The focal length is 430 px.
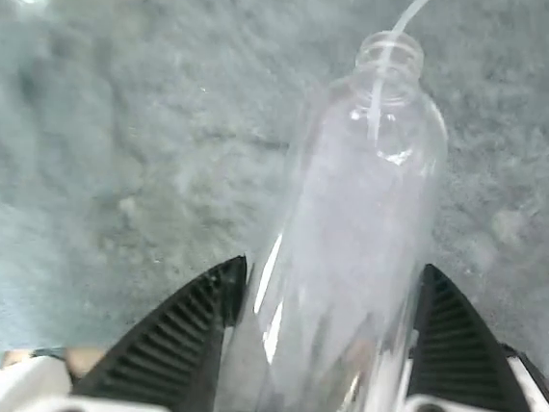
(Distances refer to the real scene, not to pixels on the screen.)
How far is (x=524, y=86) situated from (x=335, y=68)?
9.1 cm

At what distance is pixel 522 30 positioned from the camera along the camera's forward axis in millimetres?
200

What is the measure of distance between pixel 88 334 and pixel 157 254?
0.074 meters

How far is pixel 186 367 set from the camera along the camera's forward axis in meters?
0.091

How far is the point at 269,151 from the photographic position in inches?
9.01

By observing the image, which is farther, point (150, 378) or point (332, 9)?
point (332, 9)

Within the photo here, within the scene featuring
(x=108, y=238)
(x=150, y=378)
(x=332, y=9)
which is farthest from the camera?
(x=108, y=238)

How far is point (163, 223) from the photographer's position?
0.249m

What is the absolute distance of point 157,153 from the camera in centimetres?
23.9

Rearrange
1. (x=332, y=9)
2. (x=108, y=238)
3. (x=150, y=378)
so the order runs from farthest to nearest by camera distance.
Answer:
(x=108, y=238) → (x=332, y=9) → (x=150, y=378)

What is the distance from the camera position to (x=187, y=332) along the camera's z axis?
3.94 inches

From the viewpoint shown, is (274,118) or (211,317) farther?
(274,118)

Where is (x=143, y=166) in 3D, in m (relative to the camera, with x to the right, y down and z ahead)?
(-0.072, -0.022, 0.242)

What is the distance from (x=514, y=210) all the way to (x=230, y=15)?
0.174 metres

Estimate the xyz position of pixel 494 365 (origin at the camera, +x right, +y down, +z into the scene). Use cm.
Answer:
(4.5, 3.2, 8.7)

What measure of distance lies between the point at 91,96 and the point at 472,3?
0.643 feet

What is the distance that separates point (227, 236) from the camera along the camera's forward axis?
0.806ft

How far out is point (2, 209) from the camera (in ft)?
0.856

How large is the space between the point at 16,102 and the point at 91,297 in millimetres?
119

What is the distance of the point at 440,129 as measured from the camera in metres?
0.210

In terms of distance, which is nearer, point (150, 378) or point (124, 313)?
point (150, 378)

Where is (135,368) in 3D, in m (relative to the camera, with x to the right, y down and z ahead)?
(-0.027, 0.032, 0.088)

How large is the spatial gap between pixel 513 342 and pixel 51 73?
0.956 ft
